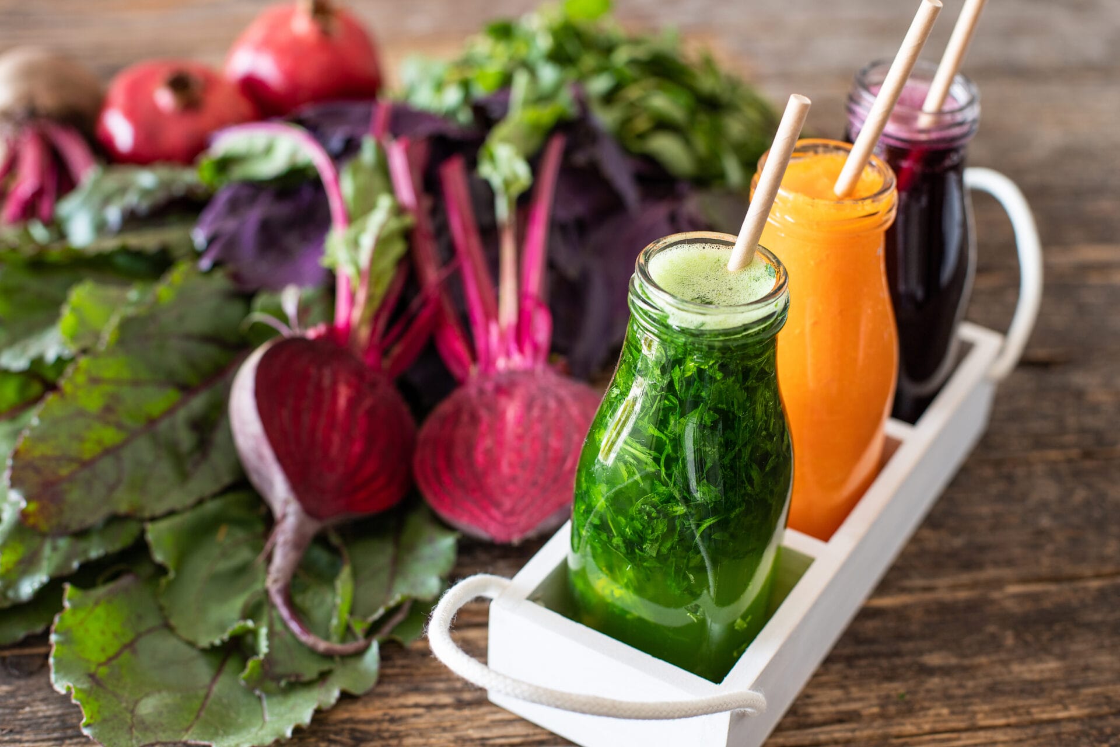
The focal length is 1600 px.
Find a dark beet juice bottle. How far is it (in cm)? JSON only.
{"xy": [924, 226], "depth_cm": 58.0}
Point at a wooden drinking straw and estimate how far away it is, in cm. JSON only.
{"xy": [770, 182], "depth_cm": 44.0}
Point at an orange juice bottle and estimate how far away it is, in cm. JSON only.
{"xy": [836, 328], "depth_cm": 52.0}
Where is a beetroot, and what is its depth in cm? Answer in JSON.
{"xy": [327, 405], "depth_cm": 60.8}
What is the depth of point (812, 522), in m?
0.561
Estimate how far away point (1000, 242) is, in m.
0.817
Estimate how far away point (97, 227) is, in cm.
75.1
